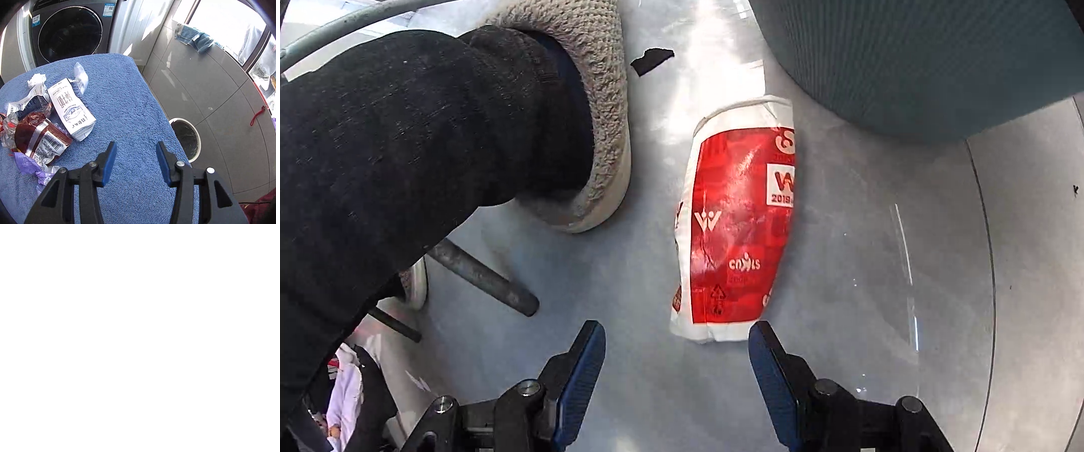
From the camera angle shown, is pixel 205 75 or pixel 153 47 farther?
pixel 153 47

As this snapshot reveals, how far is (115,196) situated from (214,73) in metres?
0.673

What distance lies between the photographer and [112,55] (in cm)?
34.1

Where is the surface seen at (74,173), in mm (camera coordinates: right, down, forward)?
(-51, 47, 68)

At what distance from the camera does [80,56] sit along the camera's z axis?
61.3cm

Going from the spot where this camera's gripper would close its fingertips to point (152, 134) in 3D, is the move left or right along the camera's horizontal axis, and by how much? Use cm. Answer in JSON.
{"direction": "right", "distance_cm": 3.4}

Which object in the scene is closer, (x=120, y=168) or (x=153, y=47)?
(x=120, y=168)

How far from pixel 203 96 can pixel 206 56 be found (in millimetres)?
252

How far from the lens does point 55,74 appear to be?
0.229 metres

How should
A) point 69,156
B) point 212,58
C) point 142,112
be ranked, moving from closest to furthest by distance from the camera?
point 69,156 < point 142,112 < point 212,58

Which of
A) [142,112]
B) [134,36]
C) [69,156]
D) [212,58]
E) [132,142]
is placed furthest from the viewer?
[134,36]

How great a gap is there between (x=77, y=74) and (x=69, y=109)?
92 millimetres

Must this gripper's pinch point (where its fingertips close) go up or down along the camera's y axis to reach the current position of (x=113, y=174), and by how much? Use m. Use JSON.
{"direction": "down", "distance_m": 0.065}

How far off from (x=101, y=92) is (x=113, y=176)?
184 millimetres

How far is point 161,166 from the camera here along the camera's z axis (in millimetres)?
90

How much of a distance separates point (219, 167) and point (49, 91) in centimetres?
88.5

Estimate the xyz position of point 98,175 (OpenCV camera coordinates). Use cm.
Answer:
(-2.9, 4.6, 6.8)

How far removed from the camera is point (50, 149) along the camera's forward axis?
0.387 feet

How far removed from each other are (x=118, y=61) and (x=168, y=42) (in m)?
0.618

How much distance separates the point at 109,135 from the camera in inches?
7.58

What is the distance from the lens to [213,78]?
454 millimetres

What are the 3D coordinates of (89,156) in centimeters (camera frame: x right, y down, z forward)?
(-8.1, 7.0, 16.2)

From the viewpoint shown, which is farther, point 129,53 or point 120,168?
point 129,53

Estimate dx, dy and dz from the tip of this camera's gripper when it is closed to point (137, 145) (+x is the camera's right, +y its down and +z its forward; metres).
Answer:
(0.002, 0.021, 0.066)

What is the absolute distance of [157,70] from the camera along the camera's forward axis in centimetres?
89.7

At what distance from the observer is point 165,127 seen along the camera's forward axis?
0.235 m

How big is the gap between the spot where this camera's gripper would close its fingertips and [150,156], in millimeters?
80
